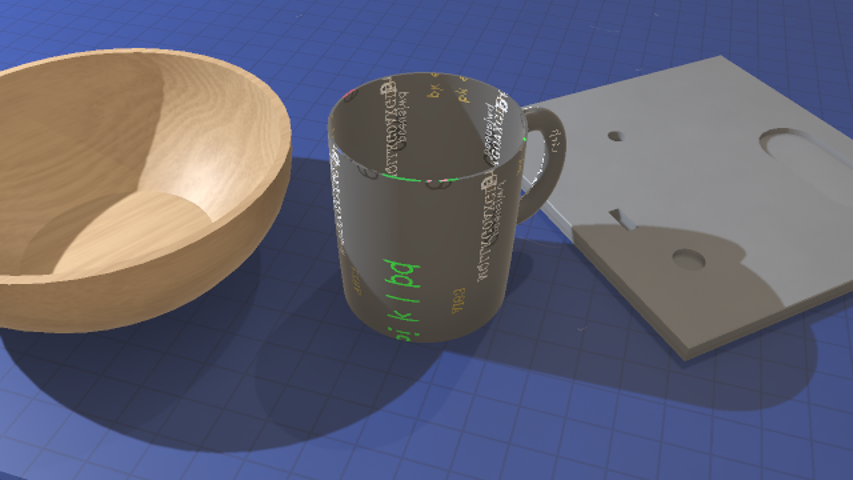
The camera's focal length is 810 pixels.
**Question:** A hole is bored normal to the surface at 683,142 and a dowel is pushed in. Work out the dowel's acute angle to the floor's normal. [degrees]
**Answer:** 0°

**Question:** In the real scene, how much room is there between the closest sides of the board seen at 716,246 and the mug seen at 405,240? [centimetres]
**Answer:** 2 centimetres

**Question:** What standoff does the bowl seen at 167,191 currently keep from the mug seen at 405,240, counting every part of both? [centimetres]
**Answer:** 2 centimetres

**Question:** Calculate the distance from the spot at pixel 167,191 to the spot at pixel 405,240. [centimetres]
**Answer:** 17 centimetres

